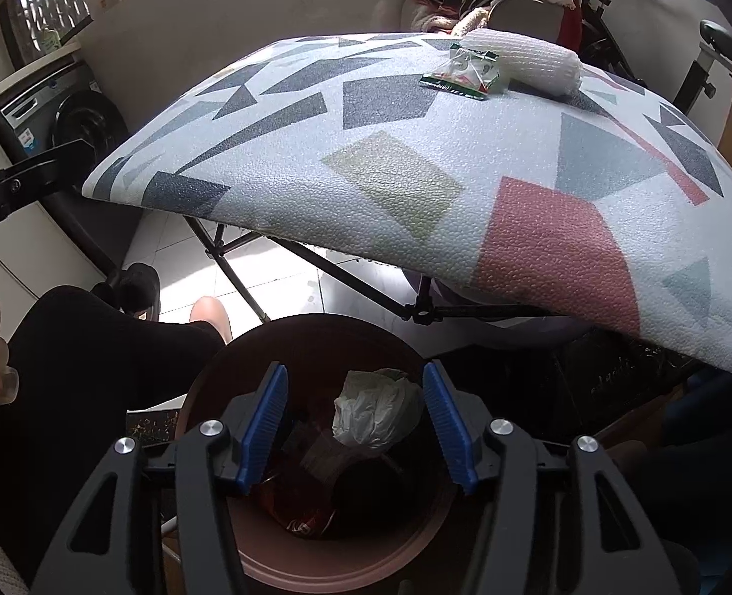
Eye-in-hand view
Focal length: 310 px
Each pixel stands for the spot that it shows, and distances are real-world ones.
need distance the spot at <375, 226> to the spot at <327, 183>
41 millimetres
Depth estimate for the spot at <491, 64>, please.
210 millimetres
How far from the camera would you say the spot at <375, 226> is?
141 millimetres
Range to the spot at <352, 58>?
328 millimetres
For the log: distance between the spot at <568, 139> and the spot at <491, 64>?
119 millimetres
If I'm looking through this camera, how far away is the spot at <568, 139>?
164 millimetres
